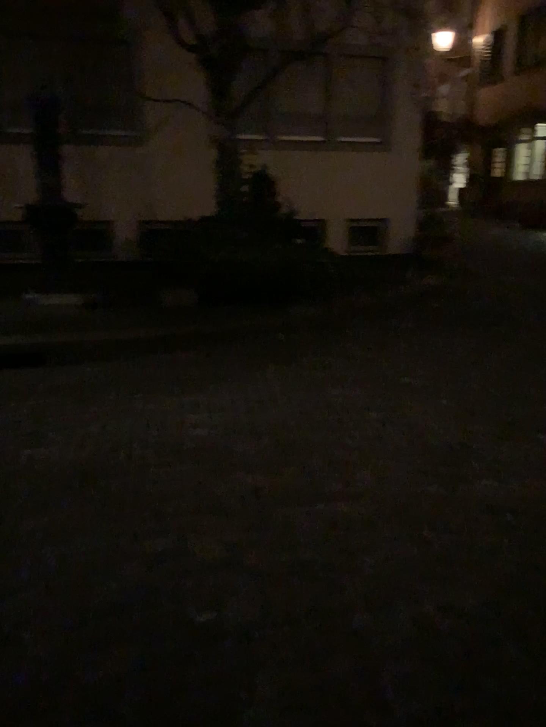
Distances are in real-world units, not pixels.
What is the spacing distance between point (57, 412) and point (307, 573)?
6.95 ft

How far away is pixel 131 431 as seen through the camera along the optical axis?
3371 millimetres

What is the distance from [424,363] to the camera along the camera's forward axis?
4645 millimetres

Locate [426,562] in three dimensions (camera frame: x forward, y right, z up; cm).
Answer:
(222, 57, -76)

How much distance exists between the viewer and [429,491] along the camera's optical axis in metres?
2.74

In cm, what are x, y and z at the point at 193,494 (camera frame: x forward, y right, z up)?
(269, -35, -62)

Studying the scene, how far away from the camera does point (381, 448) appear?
3176 mm

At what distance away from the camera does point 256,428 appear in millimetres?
3428

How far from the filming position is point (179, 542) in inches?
91.7

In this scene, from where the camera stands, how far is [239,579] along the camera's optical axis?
6.93 feet

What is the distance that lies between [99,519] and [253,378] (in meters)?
2.00

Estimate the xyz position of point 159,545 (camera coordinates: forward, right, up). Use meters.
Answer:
(2.31, -0.43, -0.73)

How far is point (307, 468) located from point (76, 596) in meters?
1.27

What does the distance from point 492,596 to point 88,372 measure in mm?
3283

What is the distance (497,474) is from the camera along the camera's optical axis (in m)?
2.91

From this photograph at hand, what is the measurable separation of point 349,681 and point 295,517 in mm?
874

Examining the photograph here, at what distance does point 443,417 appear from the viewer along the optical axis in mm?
3590
